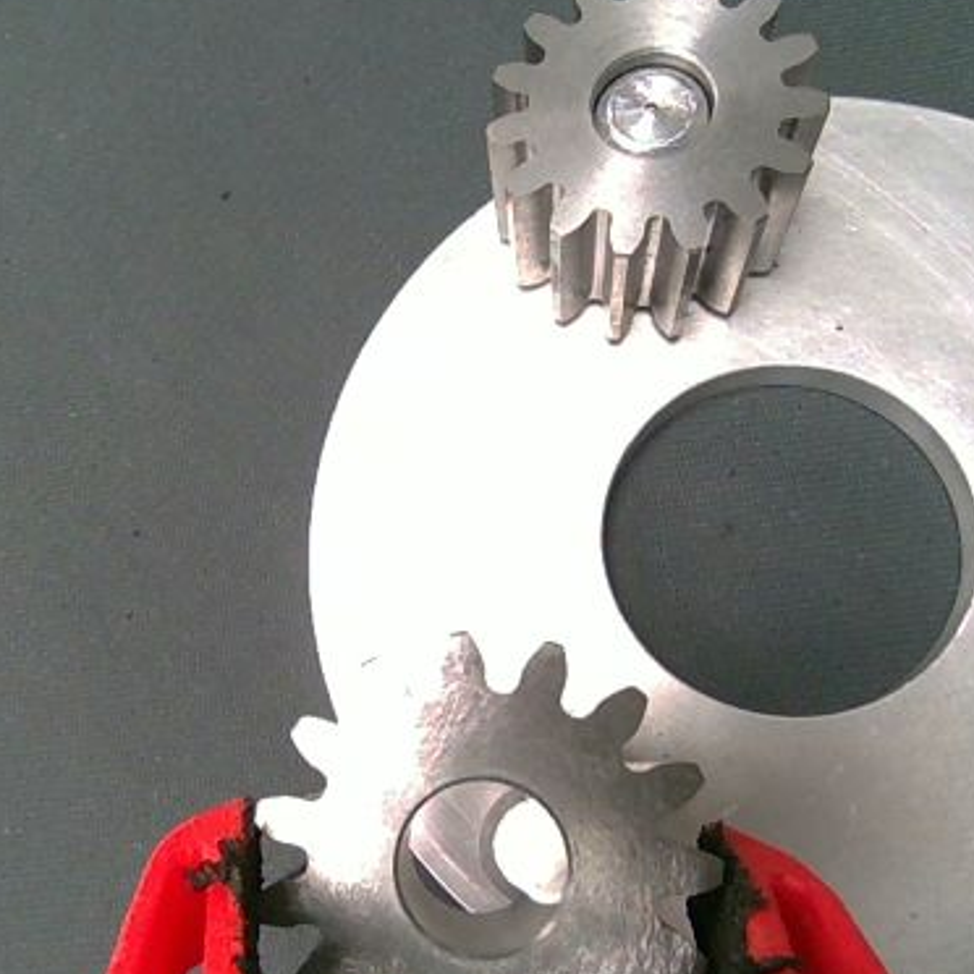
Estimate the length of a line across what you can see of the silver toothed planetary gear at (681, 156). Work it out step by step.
Real size ≈ 4.1 cm
Edge pixels: (497, 92), (796, 197)
Size in pixels = sqrt((796 - 497)^2 + (197 - 92)^2) = 317 px
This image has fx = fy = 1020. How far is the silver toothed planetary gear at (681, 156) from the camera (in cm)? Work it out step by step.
Distance from the camera = focal length * real size / size in pixels = 1020 * 4.1 / 317 = 13.2 cm
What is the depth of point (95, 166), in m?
0.178
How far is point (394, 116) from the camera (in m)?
0.170
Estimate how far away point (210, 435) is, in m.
0.165
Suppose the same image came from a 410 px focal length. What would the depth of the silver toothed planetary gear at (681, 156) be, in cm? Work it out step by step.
Distance from the camera = focal length * real size / size in pixels = 410 * 4.1 / 317 = 5.3 cm
